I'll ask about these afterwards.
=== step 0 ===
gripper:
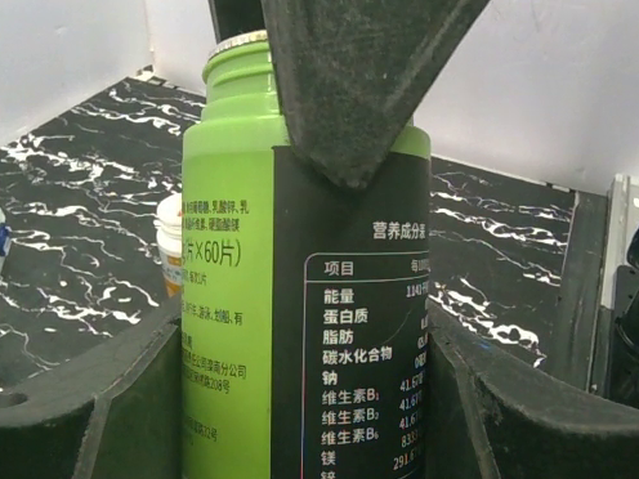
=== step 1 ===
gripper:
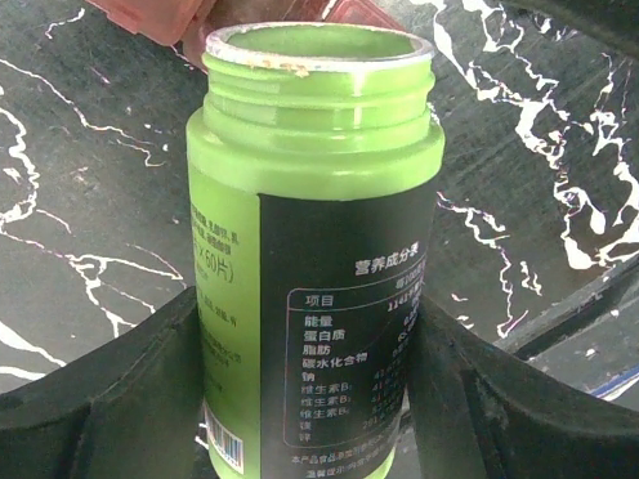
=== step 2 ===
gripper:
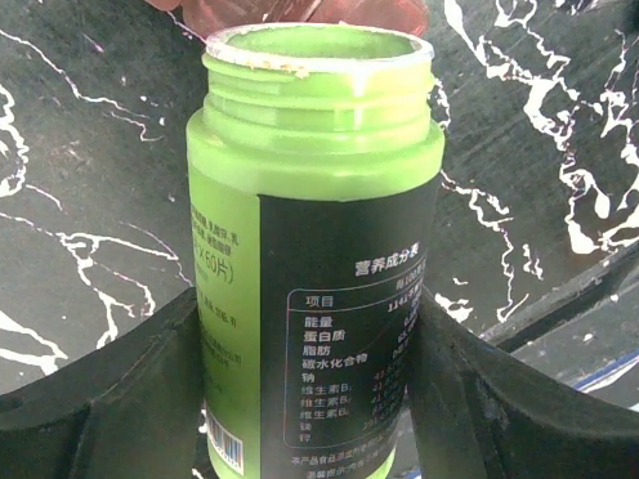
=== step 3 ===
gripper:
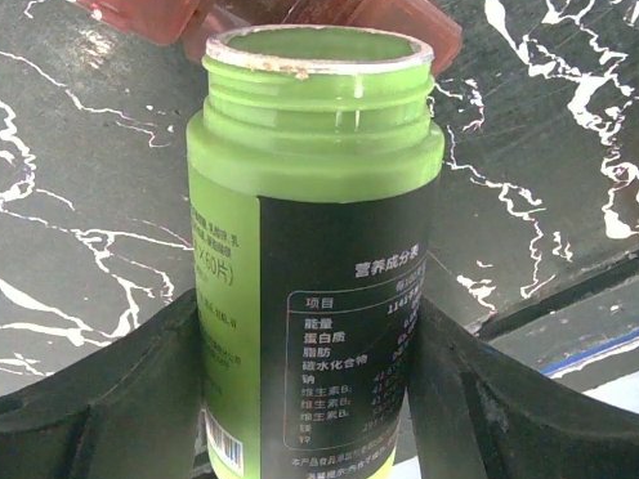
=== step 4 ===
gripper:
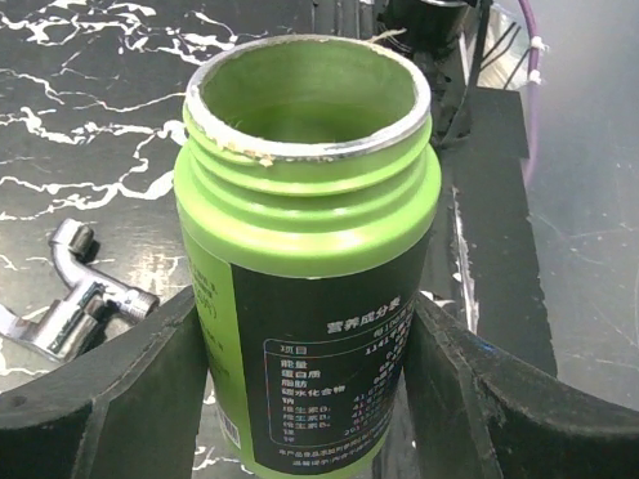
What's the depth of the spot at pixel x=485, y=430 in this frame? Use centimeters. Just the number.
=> 7.9
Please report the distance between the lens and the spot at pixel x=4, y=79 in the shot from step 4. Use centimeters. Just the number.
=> 39.8
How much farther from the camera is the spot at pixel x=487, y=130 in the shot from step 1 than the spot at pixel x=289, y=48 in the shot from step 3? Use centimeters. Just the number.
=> 10.1
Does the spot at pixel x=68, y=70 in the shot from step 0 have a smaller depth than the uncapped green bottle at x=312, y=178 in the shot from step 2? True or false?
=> False.
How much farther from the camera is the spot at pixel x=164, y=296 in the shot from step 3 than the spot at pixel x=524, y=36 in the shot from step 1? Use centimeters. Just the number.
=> 4.0
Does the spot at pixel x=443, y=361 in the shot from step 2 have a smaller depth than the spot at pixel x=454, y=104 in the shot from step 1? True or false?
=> True.
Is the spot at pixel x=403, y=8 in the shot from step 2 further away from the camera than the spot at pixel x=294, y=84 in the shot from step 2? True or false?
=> True.
